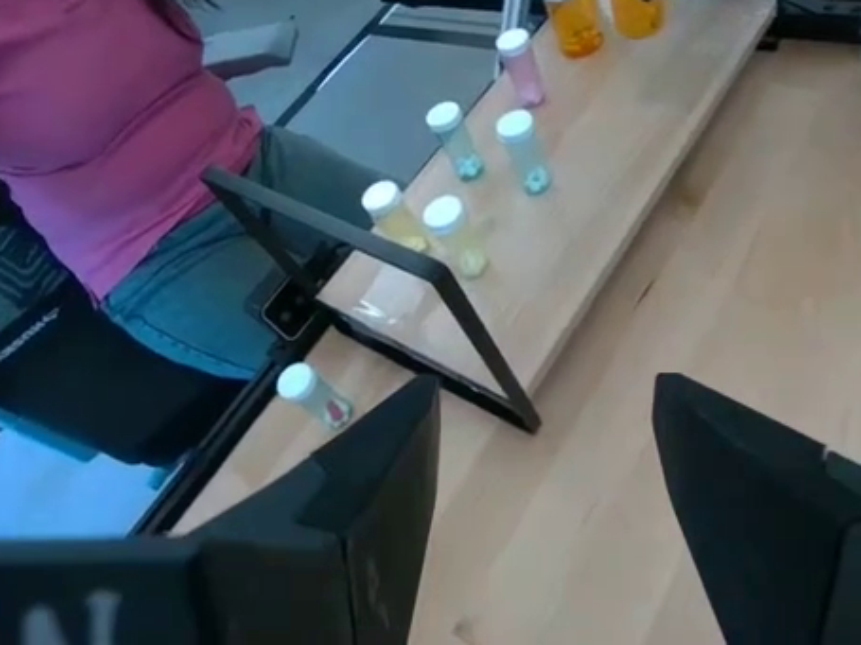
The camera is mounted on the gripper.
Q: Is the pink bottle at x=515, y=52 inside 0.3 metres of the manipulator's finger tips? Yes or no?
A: No.
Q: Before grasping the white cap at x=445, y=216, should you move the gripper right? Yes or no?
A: No.
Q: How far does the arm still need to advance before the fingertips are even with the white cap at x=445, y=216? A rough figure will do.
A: 0.29 metres.
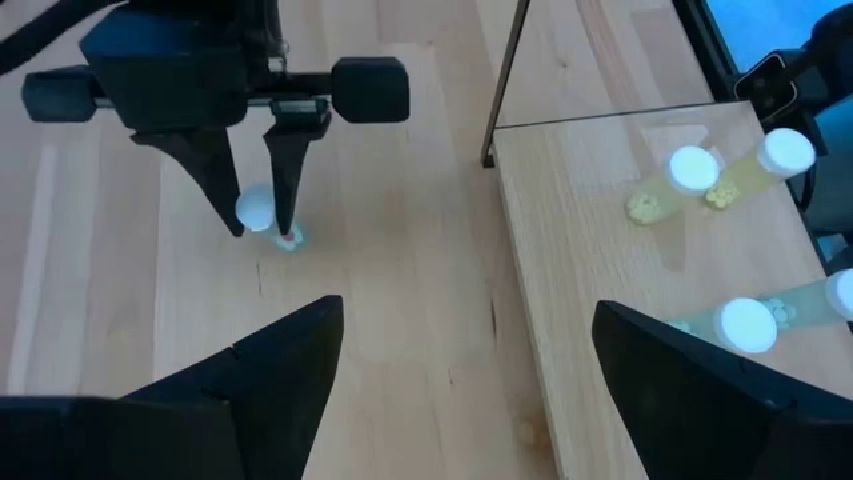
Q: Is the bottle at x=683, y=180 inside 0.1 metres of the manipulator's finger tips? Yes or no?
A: No.
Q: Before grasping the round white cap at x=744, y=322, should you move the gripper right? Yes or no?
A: Yes.
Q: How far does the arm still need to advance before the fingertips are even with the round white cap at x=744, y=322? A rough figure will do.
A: 0.08 metres.
